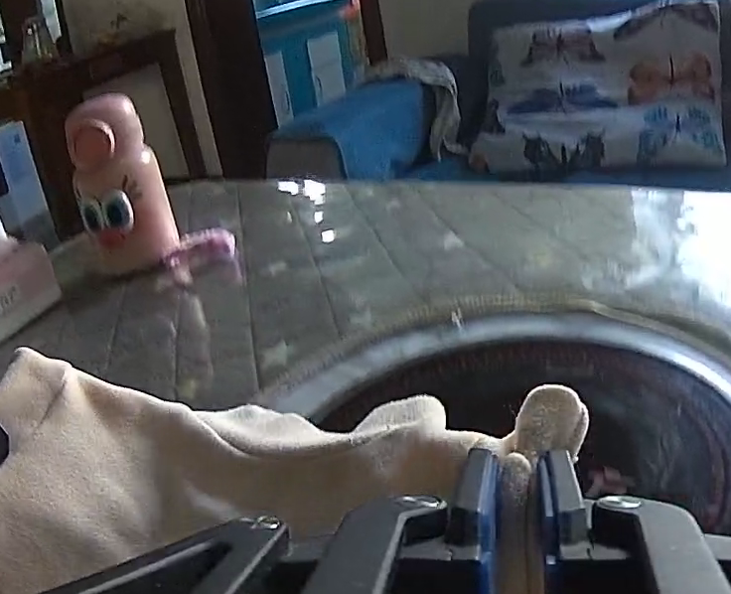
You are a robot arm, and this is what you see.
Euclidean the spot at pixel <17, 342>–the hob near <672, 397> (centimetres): 51
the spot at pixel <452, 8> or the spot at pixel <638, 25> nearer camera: spot at pixel <638, 25>
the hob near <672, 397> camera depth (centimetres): 34
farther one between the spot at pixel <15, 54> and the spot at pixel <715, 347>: spot at pixel <15, 54>
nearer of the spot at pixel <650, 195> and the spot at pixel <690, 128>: spot at pixel <650, 195>
